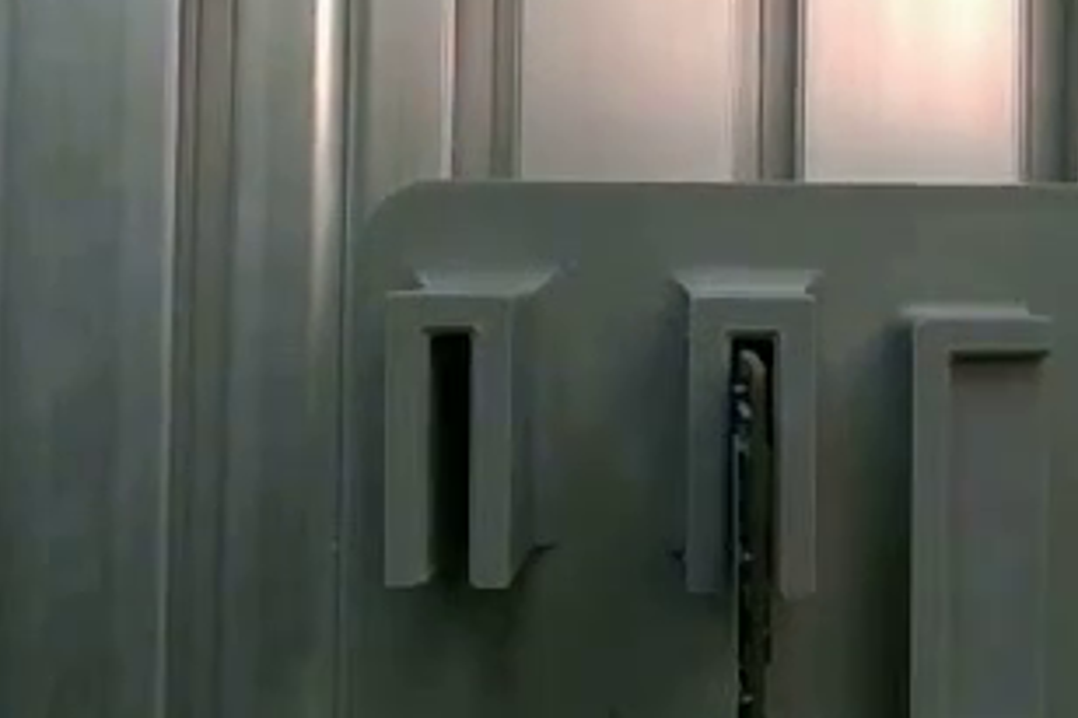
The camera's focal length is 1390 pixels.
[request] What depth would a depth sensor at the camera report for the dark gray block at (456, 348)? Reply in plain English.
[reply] The camera sees the dark gray block at (456, 348) at a depth of 0.171 meters.
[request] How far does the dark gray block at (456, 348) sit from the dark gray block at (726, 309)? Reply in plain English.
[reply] Taking depth into account, the dark gray block at (726, 309) and the dark gray block at (456, 348) are 0.033 meters apart.
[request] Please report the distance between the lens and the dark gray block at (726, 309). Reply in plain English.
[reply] The dark gray block at (726, 309) appears at a camera distance of 0.169 meters.
